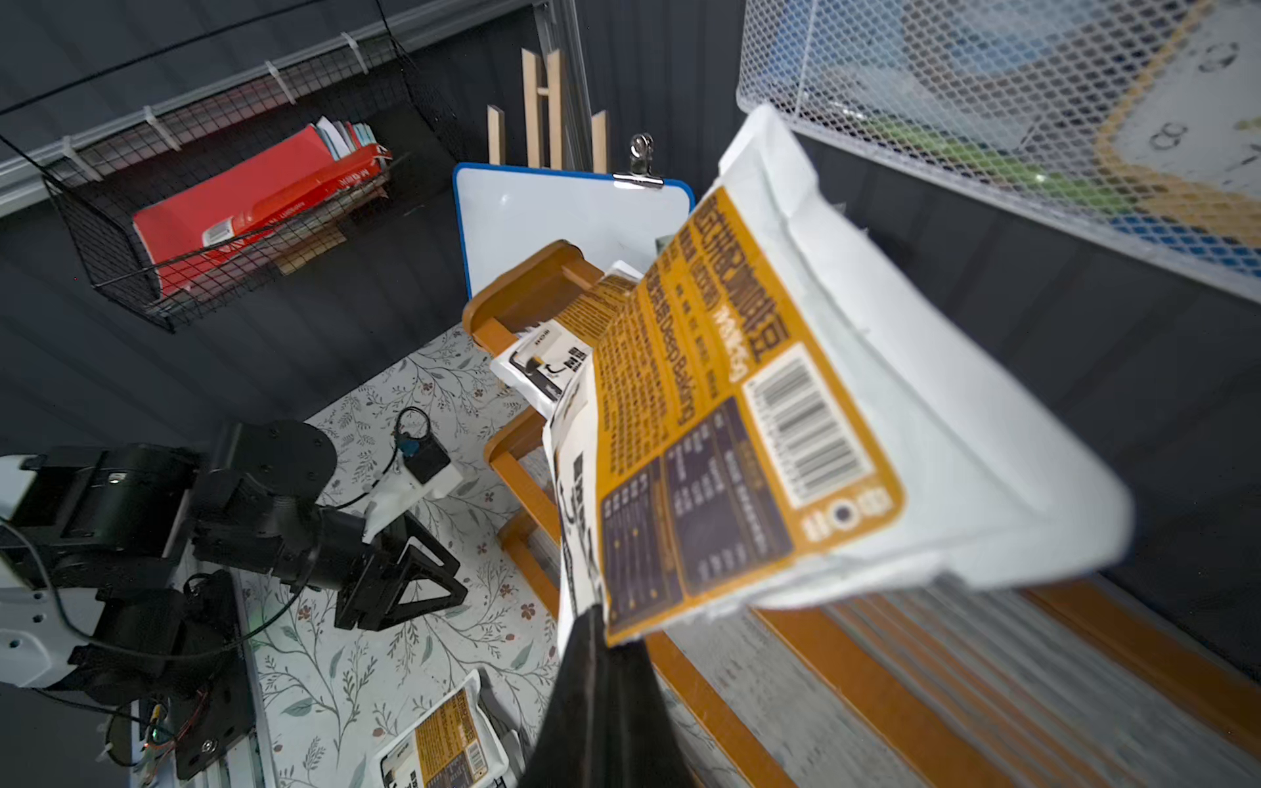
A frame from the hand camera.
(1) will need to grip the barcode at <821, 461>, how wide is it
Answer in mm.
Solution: about 13 millimetres
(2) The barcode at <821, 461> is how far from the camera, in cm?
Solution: about 6.7 centimetres
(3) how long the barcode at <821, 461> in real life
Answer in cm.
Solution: about 2.3 centimetres
